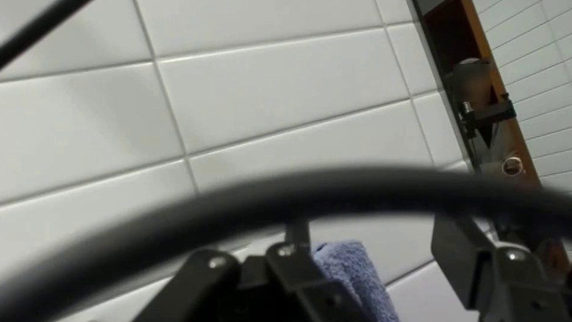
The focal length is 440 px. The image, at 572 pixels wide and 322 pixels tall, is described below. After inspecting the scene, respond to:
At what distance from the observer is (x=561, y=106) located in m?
1.45

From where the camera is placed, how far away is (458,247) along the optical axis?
15.8 centimetres

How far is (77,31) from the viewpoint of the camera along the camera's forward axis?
0.31m

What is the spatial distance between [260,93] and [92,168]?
14.0 centimetres

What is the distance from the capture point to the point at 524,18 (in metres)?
1.49

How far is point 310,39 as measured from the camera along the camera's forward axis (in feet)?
1.29

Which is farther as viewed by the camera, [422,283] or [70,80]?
[422,283]

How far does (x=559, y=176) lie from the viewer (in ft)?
5.11

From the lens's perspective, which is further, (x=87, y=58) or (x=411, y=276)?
(x=411, y=276)

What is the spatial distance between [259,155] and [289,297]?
0.853 ft

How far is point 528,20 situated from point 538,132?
38.5 centimetres

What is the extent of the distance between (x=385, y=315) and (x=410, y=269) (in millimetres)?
134

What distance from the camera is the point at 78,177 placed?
0.29 meters

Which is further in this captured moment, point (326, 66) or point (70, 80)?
point (326, 66)

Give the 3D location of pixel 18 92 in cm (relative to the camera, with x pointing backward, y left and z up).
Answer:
(-28.8, 17.1, 4.4)

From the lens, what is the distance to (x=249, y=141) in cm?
35.0

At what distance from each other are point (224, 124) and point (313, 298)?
0.26m

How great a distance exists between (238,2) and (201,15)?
0.04m

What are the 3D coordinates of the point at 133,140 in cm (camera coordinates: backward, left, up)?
(-31.1, 10.7, 1.4)

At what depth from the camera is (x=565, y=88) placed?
1436mm

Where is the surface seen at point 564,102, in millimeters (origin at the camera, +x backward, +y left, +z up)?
(-1443, -920, 194)
